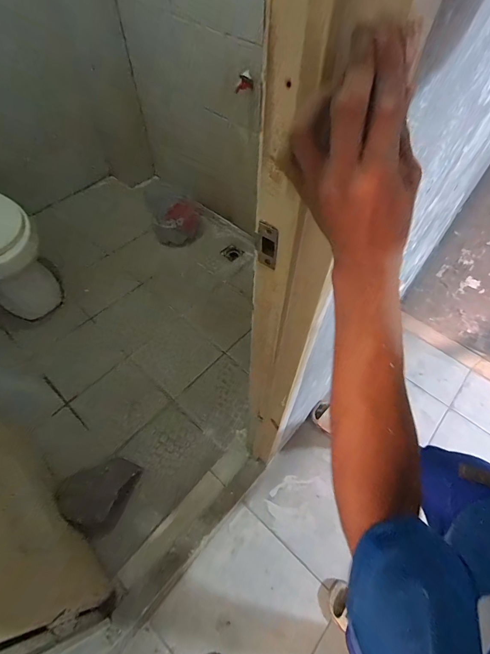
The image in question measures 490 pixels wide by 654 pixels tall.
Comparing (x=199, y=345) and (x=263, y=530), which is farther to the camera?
(x=199, y=345)

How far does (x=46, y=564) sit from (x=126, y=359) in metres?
0.759

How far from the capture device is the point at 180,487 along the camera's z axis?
1.193 m

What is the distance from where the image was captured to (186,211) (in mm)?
1890

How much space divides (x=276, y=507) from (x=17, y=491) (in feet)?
2.731

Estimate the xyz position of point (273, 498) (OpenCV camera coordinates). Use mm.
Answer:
(101, 600, 1145)

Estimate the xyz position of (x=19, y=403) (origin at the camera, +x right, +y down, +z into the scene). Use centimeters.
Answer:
(-93.1, 31.6, 137.1)

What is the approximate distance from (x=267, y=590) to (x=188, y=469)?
45.2 cm

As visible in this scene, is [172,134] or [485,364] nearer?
[485,364]

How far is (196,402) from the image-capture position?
135.5 cm

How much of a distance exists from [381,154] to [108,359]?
4.990 ft

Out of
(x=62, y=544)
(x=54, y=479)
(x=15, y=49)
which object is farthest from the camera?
(x=15, y=49)

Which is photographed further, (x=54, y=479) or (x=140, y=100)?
(x=140, y=100)

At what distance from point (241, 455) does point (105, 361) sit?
74.7 cm

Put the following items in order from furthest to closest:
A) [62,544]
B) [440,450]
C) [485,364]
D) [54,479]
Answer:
1. [485,364]
2. [54,479]
3. [62,544]
4. [440,450]

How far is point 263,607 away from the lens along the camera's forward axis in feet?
3.227

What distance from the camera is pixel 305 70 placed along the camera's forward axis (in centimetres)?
21.3

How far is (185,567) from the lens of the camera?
980mm

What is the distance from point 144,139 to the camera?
205.2 cm

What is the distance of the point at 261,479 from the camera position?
1176 millimetres

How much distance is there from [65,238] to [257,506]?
5.296 feet

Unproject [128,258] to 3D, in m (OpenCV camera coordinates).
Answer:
(-0.614, -0.362, 1.736)

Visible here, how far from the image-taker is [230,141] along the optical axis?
202.8cm
